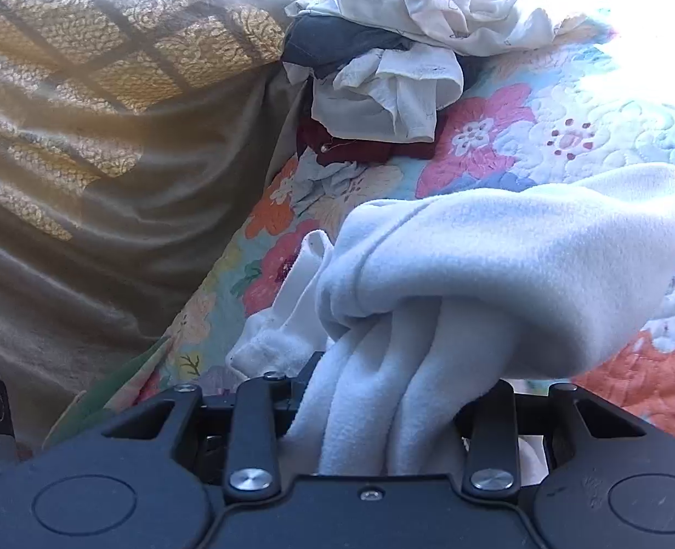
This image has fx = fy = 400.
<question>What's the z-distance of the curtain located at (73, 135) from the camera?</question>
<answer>66.7 centimeters.</answer>
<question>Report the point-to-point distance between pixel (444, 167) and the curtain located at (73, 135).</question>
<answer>I'd say 71.1 centimeters.</answer>
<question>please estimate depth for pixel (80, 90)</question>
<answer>About 66.5 centimeters.</answer>
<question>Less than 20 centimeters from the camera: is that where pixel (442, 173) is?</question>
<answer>no</answer>
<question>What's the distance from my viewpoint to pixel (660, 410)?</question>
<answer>Pixel (660, 410) sits about 17.8 centimeters away.</answer>
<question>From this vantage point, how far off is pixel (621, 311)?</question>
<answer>Looks like 6.9 centimeters.</answer>
